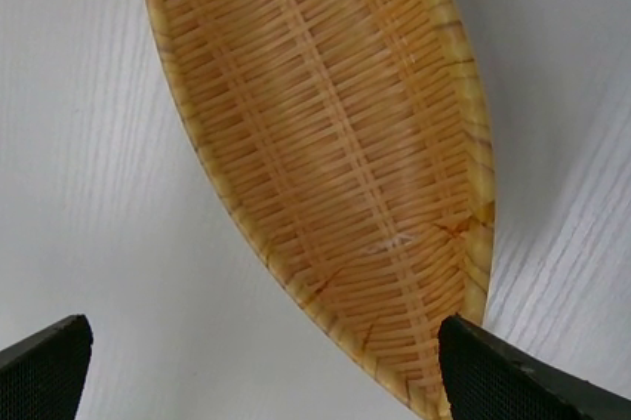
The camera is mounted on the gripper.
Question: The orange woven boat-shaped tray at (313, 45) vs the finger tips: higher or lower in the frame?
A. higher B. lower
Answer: A.

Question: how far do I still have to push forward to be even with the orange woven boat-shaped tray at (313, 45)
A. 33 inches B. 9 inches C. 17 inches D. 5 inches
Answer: D.

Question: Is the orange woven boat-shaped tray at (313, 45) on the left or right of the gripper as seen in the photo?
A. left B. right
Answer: B.

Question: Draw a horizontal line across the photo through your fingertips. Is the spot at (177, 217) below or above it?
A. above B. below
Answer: A.

